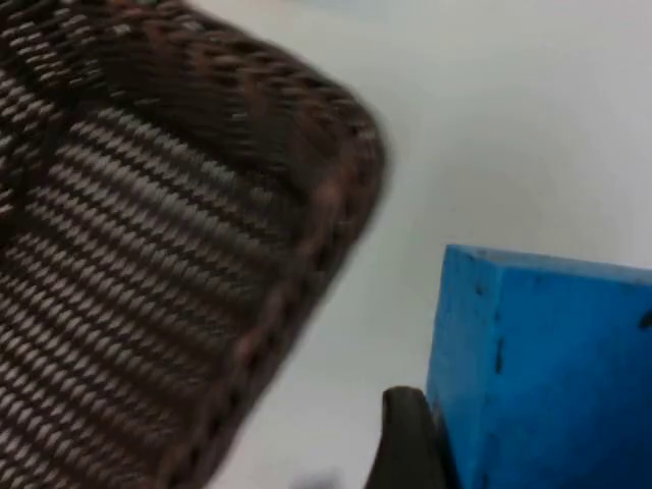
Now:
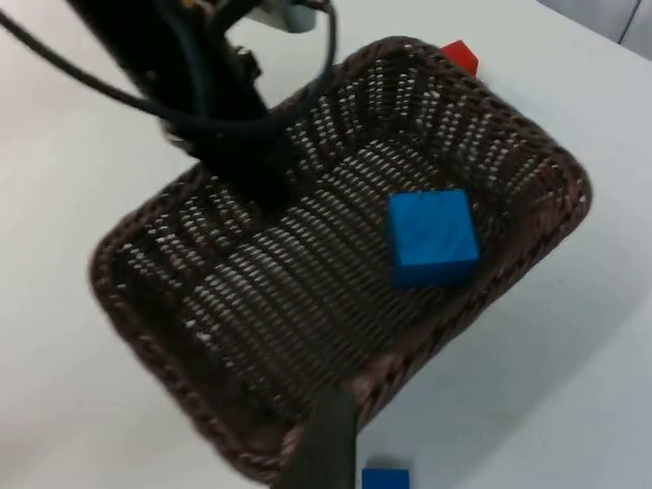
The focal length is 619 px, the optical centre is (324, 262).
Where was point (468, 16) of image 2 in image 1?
out of view
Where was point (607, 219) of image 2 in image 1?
[486, 103]
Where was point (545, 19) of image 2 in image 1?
out of view
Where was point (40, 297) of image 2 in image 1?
out of view
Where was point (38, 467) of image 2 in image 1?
out of view
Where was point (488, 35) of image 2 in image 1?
out of view
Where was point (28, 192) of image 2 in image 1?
out of view
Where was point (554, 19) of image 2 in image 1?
out of view
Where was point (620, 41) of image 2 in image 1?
out of view
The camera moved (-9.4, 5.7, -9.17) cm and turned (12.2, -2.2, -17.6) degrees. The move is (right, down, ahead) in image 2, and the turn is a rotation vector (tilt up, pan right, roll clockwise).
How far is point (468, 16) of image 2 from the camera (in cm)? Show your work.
Same point in image 1: out of view, so can't triangulate
Estimated depth ≈ 63.0 cm
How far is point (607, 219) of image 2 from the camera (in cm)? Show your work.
Same point in image 1: (486, 103)
Lens distortion: small
Without the rotation = (486, 103) rotated by (-12.2, 2.2, 17.6) degrees = (528, 294)
Parallax in x = 528 - 607 = -79 px
Pixels from centre = 528 - 324 = 204 px
Depth = (focal length × move right - pixels from centre × move ahead) / parallax = (619 × (-9.4) - 204 × (-9.17)) / (-79) = (-5818.6 - (-1870.68)) / (-79) = -3947.92 / (-79) = 50.0 cm
